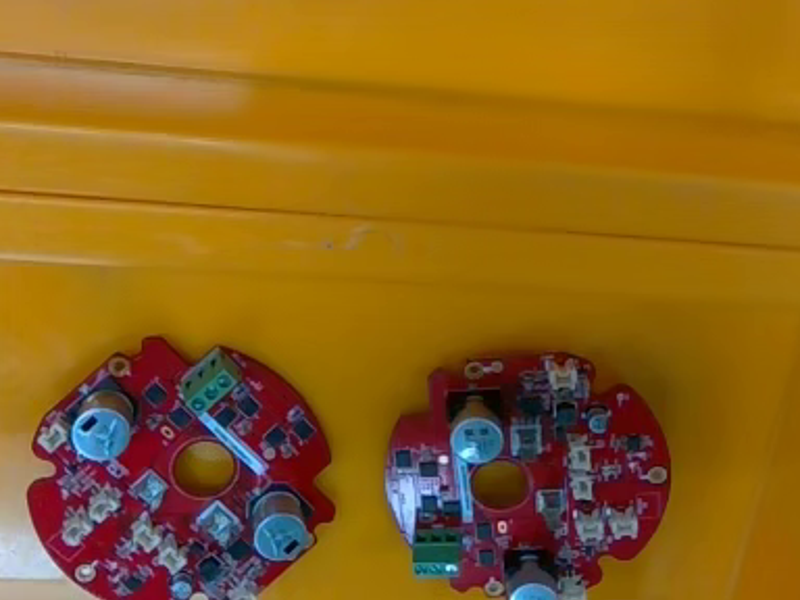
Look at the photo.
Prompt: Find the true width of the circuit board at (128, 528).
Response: Probably around 9.1cm.

